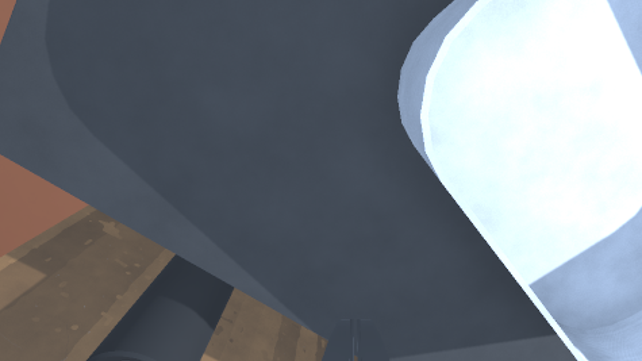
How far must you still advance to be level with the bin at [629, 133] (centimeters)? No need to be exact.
17 cm
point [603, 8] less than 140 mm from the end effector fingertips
no
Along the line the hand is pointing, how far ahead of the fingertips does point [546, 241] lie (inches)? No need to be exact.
7 in
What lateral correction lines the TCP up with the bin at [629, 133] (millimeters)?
right 199 mm
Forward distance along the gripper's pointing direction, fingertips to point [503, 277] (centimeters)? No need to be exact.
17 cm
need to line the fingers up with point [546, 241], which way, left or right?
right
